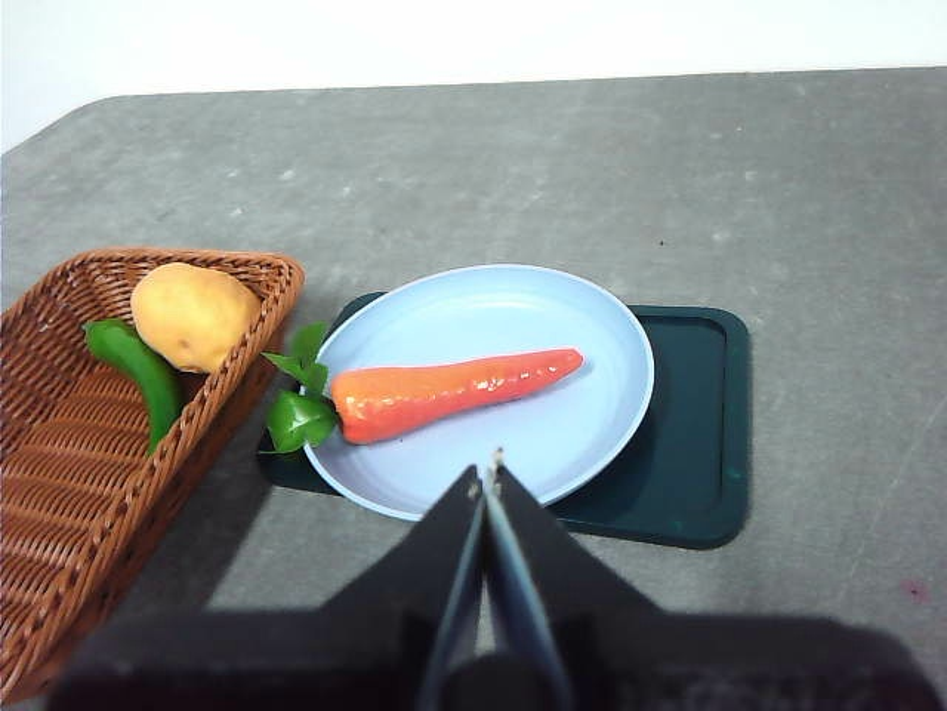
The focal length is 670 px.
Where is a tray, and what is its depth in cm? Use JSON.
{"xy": [675, 488], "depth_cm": 32.8}
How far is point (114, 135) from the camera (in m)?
0.798
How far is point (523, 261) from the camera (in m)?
0.491
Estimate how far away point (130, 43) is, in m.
0.836
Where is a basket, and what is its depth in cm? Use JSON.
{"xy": [91, 504], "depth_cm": 37.3}
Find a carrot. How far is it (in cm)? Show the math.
Location: (382, 403)
Endpoints: (336, 410), (573, 370)
Span in pixels = √((573 − 336)² + (410 − 370)²) = 240 px
Physical span ≈ 13.2 cm
Distance = focal length × physical span ÷ span in pixels = 670 × 13.2 ÷ 240 = 36.9 cm
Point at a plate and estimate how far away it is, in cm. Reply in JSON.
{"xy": [560, 436], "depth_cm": 35.5}
